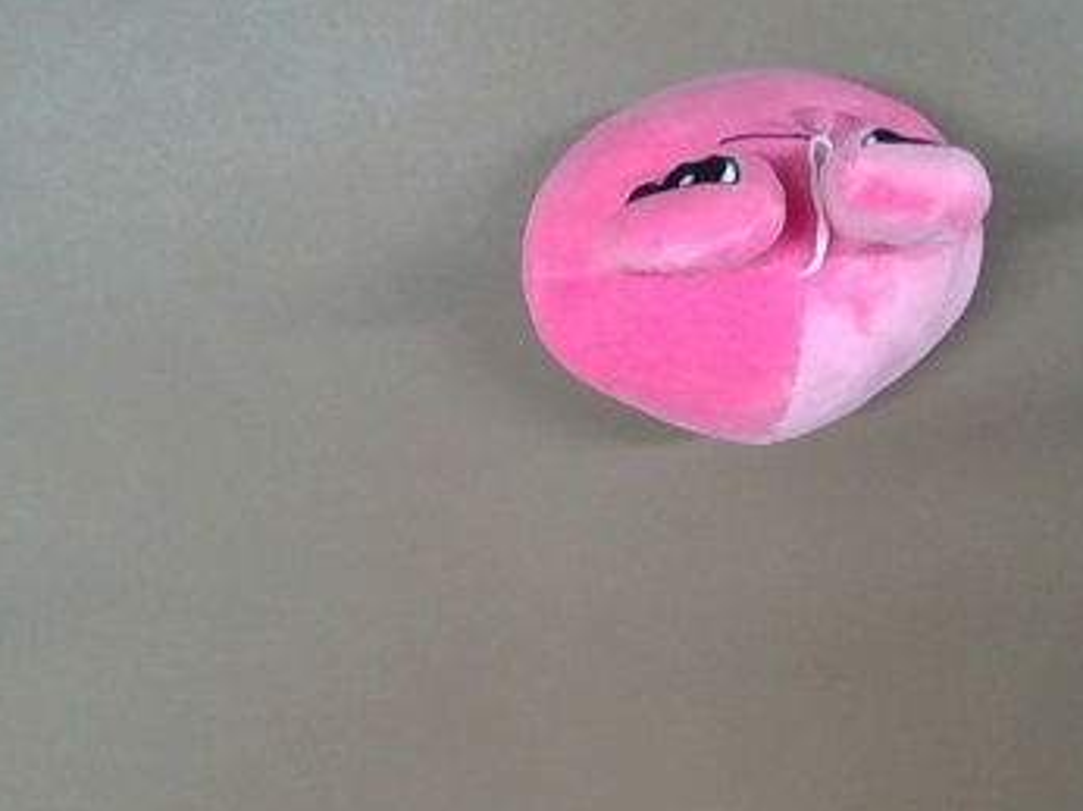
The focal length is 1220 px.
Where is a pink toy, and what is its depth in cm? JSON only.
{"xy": [759, 242], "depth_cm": 39.8}
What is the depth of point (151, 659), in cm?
65.7
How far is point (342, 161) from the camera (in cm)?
57.6
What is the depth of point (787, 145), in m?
0.413
